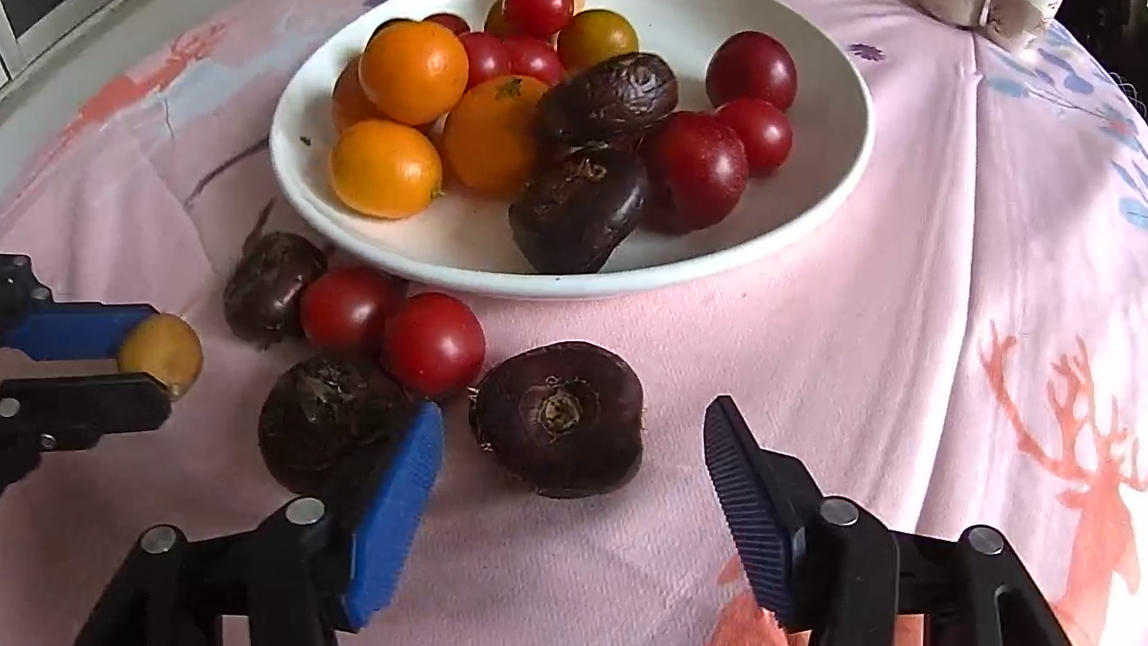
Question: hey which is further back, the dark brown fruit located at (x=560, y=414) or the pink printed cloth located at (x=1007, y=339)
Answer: The pink printed cloth.

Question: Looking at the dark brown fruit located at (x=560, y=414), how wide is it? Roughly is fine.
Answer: About 4cm.

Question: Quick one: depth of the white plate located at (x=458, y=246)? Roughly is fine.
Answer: About 18cm.

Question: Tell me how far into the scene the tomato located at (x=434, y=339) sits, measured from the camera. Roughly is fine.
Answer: About 14cm.

